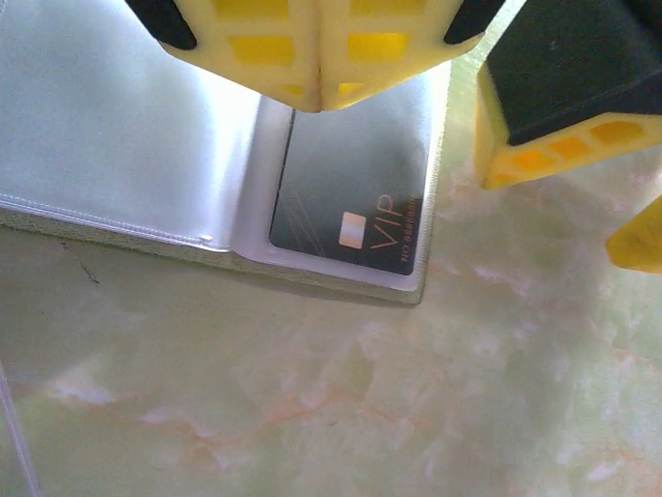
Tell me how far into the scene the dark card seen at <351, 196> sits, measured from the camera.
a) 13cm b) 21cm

a

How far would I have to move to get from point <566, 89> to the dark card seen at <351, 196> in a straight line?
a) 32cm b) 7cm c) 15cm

b

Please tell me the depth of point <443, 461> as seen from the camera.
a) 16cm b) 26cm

a

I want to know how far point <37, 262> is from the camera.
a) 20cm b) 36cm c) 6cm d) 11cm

d

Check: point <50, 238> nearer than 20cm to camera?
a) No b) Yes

b

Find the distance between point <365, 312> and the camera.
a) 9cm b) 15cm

b

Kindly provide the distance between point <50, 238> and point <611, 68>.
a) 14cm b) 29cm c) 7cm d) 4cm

a

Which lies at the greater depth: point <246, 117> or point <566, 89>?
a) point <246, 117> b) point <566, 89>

a

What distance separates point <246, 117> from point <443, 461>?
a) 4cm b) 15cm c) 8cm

b

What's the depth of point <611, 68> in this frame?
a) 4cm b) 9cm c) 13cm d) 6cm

b

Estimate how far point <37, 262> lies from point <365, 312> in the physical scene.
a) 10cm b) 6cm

a

